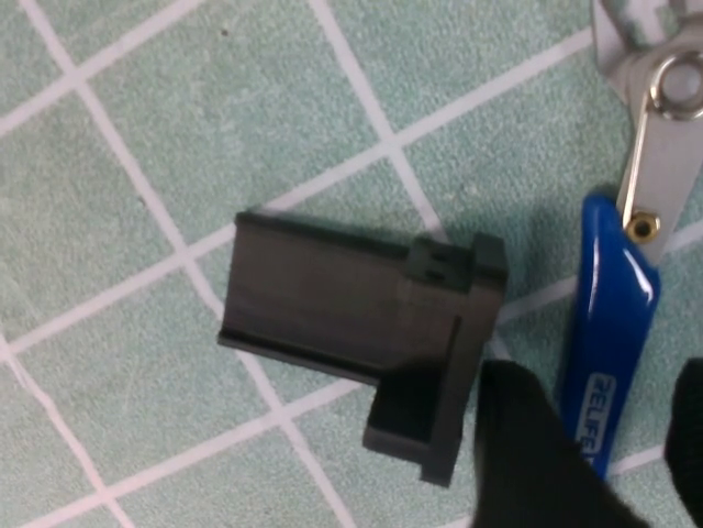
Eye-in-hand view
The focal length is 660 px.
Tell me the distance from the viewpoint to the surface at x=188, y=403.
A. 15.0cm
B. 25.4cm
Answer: A. 15.0cm
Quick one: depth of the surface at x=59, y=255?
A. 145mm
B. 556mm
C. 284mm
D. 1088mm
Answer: A. 145mm
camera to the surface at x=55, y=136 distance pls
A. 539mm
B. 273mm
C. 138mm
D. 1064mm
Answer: C. 138mm
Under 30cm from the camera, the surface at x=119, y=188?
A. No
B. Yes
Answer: B. Yes
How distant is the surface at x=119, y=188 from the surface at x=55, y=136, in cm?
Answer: 1.6cm.
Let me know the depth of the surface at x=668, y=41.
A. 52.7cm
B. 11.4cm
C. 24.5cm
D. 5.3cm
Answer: B. 11.4cm
